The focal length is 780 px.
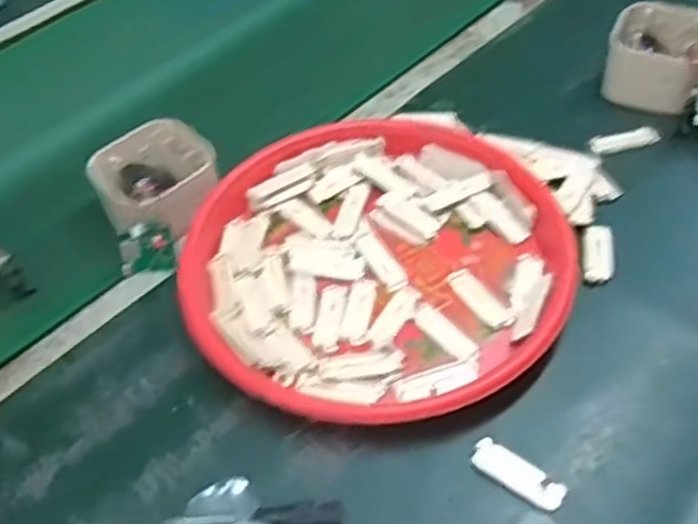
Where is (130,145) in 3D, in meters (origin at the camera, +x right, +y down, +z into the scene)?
(-0.187, -0.100, 0.668)

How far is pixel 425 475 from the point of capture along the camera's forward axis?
501 millimetres

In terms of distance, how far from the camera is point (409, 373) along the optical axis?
0.545 metres

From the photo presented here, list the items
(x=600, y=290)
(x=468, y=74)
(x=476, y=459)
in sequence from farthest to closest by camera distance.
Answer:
1. (x=468, y=74)
2. (x=600, y=290)
3. (x=476, y=459)

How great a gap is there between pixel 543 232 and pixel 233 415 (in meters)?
0.273

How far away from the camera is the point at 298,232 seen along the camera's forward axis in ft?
2.065

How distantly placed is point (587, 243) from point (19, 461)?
44.2 centimetres

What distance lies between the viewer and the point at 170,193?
25.23 inches

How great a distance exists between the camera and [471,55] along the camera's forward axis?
802mm

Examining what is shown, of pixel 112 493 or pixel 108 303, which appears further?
pixel 108 303

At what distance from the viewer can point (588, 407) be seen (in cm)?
53.6

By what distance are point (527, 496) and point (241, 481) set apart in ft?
0.594

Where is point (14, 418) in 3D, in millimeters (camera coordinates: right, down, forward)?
(-232, 108, 544)

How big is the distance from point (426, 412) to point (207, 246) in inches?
8.69

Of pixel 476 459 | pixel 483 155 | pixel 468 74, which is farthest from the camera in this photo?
pixel 468 74

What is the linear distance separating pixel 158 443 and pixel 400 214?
0.259 m

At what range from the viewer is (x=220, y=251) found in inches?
24.40

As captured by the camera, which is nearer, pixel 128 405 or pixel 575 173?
pixel 128 405

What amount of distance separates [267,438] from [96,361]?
14.1 centimetres

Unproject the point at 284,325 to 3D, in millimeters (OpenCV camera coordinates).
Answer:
(-47, 47, 577)

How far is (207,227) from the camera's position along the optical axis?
62.4cm

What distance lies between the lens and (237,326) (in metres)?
0.574
